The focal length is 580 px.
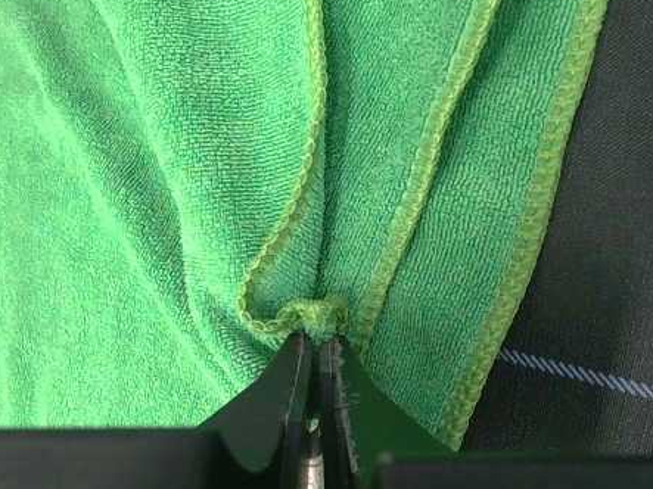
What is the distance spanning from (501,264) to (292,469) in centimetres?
7.0

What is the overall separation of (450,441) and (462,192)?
5.8 cm

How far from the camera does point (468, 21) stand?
135mm

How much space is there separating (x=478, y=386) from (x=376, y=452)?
0.063m

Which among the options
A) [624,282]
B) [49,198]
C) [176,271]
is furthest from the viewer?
[49,198]

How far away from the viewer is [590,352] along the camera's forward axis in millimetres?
122

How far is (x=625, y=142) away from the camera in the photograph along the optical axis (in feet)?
0.394

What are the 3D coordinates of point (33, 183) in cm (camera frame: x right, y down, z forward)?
(-11.3, -2.3, 22.4)

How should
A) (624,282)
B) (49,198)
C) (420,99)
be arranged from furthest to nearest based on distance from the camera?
(49,198)
(420,99)
(624,282)

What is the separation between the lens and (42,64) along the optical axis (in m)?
0.213

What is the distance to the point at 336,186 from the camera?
152mm

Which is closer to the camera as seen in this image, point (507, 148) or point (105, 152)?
point (507, 148)

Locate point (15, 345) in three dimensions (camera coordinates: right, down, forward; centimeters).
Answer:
(-12.5, 4.1, 22.9)

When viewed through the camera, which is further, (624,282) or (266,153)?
(266,153)

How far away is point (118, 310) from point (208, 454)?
0.169 meters

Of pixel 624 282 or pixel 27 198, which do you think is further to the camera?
pixel 27 198

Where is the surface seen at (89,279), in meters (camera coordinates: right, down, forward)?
(-0.085, 0.012, 0.205)

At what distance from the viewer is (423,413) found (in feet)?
0.451

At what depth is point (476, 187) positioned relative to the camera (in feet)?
0.439

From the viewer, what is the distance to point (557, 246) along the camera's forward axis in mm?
126

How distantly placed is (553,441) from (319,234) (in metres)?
0.074

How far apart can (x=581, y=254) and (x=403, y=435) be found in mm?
65

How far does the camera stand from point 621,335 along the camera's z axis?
119 mm
